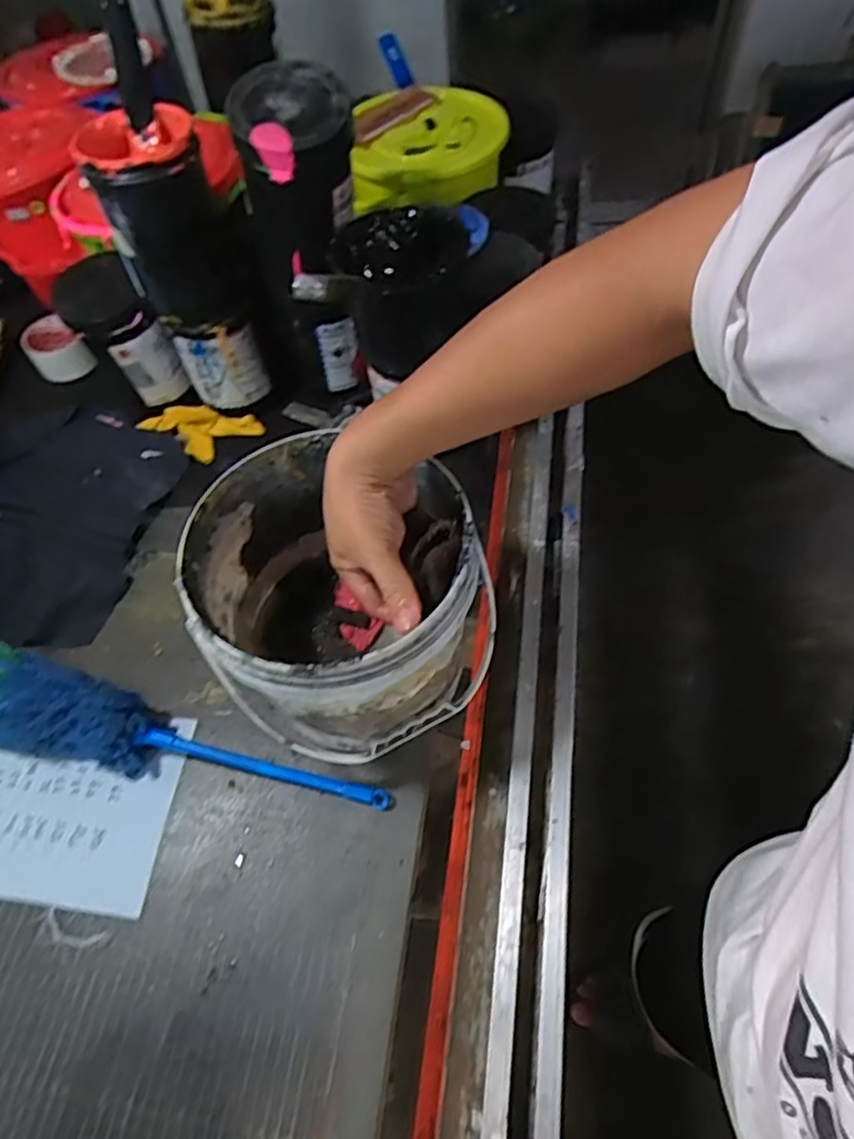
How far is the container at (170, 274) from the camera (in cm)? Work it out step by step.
Opposite edges: (116, 109), (259, 404)
Real size ≈ 35.4 cm
Apparent size = √((259 − 116)² + (404 − 109)²) = 328 px
Focal length ≈ 680 px
Depth = focal length × real size / apparent size = 680 × 35.4 / 328 = 73.4 cm
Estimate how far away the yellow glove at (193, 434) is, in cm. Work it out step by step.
Opposite edges: (153, 415), (261, 436)
Real size ≈ 13.7 cm
Apparent size = √((261 − 153)² + (436 − 415)²) = 110 px
Depth = focal length × real size / apparent size = 680 × 13.7 / 110 = 84.7 cm
